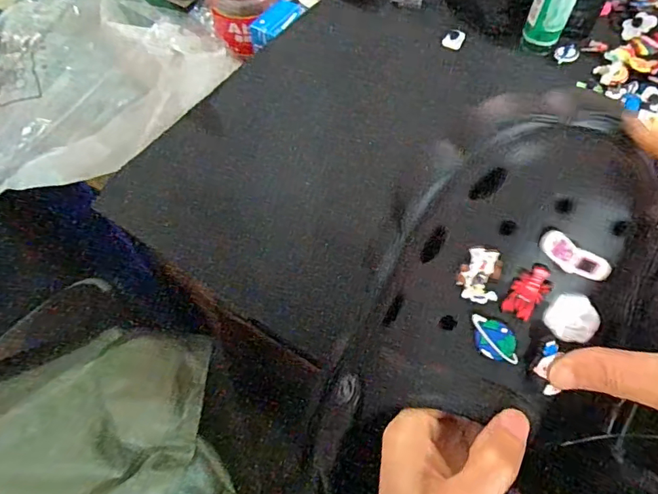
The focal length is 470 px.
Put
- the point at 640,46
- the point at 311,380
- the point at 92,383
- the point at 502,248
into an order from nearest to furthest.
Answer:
the point at 502,248, the point at 640,46, the point at 92,383, the point at 311,380

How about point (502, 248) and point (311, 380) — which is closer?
point (502, 248)

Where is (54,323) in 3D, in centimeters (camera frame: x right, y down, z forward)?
(-42.3, 11.9, 75.8)

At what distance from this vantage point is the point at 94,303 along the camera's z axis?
0.788 metres

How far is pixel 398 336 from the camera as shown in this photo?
0.729m

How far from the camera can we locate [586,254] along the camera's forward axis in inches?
8.21

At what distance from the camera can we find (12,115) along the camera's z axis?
0.566 meters

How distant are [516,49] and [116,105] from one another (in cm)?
45.1

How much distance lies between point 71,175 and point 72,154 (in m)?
0.032

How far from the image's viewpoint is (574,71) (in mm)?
498

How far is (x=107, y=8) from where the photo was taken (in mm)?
604

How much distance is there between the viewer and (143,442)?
64.0cm

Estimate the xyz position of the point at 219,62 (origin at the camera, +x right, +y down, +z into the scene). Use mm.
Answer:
(-113, -192, 501)

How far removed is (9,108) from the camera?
1.840 feet

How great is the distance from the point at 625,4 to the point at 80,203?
73.1 centimetres

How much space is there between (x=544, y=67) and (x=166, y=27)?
1.349ft

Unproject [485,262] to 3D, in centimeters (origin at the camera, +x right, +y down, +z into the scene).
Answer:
(7.6, 0.7, 22.3)

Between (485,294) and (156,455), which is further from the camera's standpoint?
(156,455)

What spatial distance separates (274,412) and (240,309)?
0.522 ft

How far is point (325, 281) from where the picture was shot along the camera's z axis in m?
0.730

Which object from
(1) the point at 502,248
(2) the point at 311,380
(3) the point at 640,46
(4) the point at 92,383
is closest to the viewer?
(1) the point at 502,248

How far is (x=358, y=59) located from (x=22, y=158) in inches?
16.68

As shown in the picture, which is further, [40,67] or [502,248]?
[40,67]
